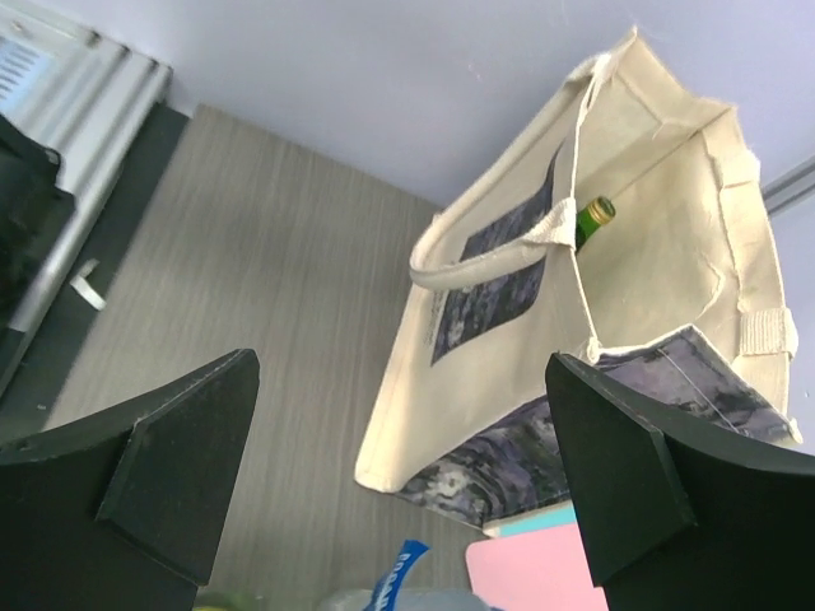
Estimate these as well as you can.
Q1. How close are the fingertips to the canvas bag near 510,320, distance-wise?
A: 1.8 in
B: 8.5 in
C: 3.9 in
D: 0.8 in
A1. B: 8.5 in

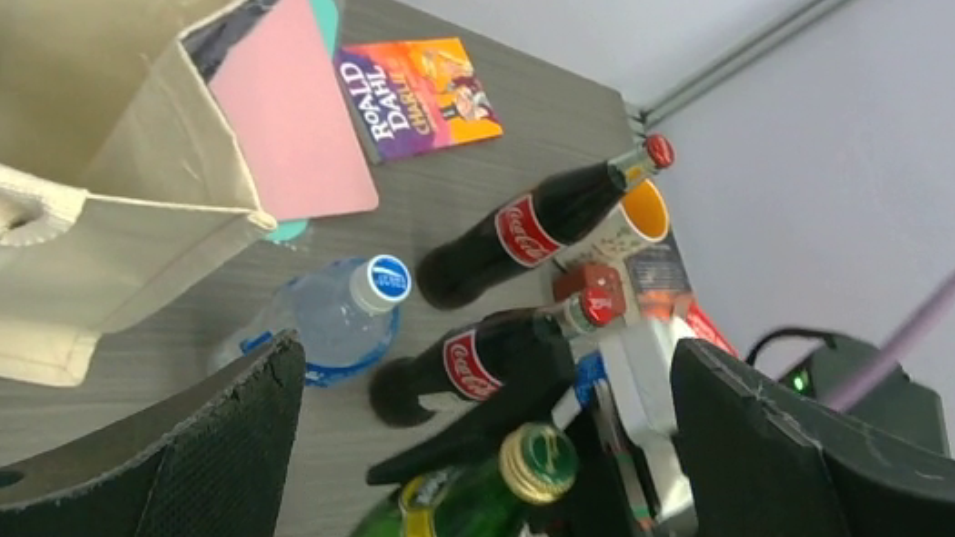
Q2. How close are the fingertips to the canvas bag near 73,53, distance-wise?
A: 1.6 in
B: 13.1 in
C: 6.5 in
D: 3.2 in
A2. B: 13.1 in

